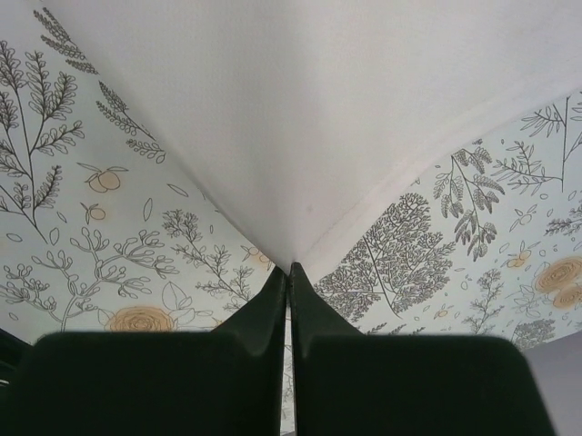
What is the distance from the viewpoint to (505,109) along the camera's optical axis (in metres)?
0.169

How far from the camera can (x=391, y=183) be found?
18.6 centimetres

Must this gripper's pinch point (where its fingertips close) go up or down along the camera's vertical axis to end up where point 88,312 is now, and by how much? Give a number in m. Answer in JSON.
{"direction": "down", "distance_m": 0.035}

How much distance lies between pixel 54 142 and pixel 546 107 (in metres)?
0.225

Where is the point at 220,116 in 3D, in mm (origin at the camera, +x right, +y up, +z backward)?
(-29, 44, -147)

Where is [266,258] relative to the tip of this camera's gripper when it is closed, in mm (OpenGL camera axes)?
(-13, -2, -57)

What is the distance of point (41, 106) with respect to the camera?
0.441ft

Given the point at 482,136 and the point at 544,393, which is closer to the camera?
the point at 482,136

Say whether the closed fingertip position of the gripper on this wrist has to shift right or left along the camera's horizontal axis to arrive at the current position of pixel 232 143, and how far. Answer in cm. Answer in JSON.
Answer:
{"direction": "left", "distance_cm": 2.4}

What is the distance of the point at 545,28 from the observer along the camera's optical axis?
147 millimetres

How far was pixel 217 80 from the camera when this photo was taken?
138mm

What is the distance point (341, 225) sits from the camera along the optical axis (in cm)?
19.8

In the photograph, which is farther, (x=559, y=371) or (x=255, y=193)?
(x=559, y=371)

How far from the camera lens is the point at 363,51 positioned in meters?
0.140

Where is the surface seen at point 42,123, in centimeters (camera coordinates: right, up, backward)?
(-9.8, 3.8, -13.9)

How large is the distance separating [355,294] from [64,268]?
0.173 meters

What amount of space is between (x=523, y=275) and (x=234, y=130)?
0.781 feet

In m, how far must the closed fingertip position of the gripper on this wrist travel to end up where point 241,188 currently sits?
0.046

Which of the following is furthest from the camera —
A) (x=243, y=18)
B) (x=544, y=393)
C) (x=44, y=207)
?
(x=544, y=393)

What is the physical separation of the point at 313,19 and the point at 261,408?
127 millimetres

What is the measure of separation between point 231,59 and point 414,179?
10.9 cm

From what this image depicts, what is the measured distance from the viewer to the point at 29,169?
0.149 m

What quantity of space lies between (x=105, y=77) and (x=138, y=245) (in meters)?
0.085

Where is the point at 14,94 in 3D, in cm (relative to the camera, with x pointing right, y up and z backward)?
(-10.2, 4.7, -13.0)

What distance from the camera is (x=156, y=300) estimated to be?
0.696 feet

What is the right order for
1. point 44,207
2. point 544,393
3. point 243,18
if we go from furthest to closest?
point 544,393
point 44,207
point 243,18

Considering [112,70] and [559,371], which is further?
[559,371]
